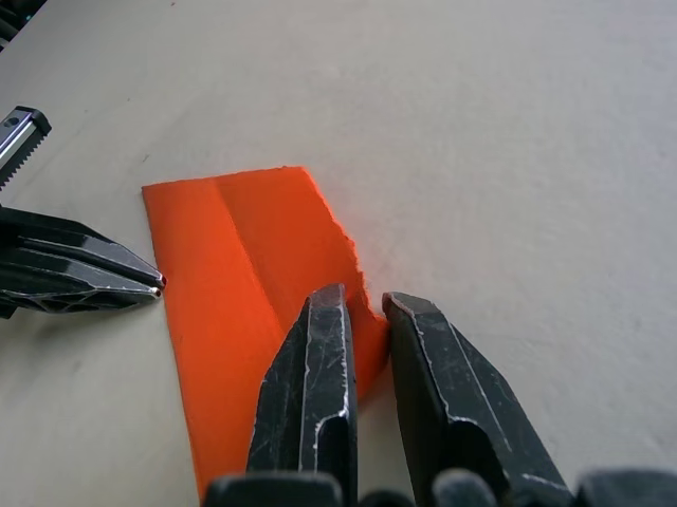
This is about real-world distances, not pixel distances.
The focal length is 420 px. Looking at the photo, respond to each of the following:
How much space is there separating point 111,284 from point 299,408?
0.116 meters

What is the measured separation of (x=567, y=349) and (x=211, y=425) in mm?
94

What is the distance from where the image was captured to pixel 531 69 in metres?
0.130

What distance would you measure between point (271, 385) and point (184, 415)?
7.5 centimetres

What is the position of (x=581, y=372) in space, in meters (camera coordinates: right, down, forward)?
(0.050, 0.025, 0.085)

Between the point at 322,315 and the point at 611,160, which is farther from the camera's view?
the point at 611,160

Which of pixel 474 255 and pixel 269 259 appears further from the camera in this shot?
pixel 269 259

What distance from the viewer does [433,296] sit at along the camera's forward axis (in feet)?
0.357

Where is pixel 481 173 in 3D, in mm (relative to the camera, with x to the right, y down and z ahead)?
(41, -22, 120)

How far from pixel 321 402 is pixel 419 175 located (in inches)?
3.41

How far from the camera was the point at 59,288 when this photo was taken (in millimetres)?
147

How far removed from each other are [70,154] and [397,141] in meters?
0.222

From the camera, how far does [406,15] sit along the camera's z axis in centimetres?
17.0

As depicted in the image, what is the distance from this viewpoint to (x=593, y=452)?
0.257 feet

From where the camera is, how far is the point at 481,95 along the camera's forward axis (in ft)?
0.437

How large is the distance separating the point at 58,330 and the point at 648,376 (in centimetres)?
20.8

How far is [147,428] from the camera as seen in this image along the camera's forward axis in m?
0.131

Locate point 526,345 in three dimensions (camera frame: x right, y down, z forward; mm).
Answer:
(42, 21, 93)

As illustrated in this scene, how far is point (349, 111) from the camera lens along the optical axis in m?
0.160

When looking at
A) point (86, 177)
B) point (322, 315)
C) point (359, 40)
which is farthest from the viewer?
point (86, 177)

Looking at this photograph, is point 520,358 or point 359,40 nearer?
point 520,358

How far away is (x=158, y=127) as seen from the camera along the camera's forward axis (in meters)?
0.224

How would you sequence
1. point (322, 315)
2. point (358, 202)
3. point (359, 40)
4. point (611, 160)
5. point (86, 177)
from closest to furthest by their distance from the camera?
1. point (322, 315)
2. point (611, 160)
3. point (358, 202)
4. point (359, 40)
5. point (86, 177)
